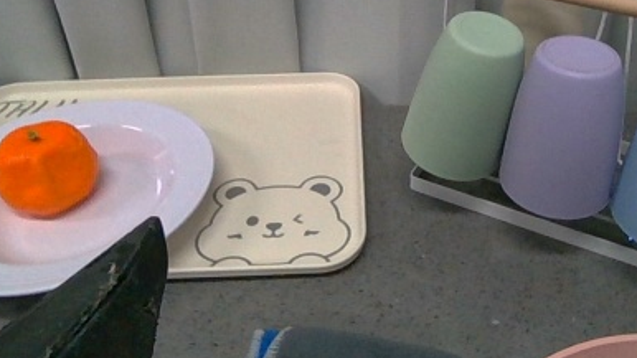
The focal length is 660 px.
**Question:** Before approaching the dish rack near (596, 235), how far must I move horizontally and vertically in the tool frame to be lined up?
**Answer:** Right by 6.1 in, then down by 10.4 in.

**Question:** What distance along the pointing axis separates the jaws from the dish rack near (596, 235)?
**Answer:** 11.2 in.

